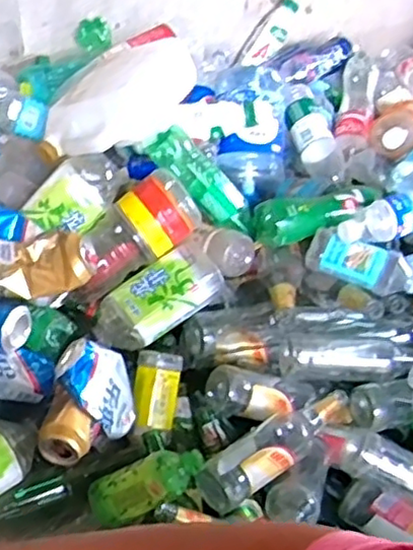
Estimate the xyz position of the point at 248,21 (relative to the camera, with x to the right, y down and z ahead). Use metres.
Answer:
(0.080, -0.517, 1.432)

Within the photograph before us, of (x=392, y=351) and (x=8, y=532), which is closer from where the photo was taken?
(x=8, y=532)

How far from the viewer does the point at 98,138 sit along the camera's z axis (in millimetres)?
916

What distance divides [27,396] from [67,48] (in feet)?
2.379

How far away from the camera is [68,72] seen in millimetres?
1198

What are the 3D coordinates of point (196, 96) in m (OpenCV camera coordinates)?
(-0.021, -0.298, 1.154)

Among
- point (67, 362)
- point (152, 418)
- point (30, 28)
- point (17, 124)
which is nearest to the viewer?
point (67, 362)

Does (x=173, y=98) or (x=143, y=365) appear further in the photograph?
(x=173, y=98)

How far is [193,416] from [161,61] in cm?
51.9

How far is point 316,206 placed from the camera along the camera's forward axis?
1.004 m

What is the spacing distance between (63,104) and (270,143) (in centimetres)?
33.4

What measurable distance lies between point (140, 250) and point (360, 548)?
0.624 m

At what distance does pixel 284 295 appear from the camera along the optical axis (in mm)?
980

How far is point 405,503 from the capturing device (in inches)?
36.61

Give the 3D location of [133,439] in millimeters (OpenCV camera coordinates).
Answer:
(-104, 234, 905)

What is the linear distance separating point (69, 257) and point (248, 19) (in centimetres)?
81.6

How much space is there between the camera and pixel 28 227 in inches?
35.33

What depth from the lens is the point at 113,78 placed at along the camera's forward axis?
37.39 inches

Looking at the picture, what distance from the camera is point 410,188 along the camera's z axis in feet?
3.437

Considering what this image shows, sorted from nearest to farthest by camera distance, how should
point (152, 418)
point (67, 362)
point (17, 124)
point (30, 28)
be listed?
point (67, 362)
point (152, 418)
point (17, 124)
point (30, 28)

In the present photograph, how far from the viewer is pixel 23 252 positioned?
866mm

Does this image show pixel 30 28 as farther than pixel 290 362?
Yes

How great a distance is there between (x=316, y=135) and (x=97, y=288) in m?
0.458
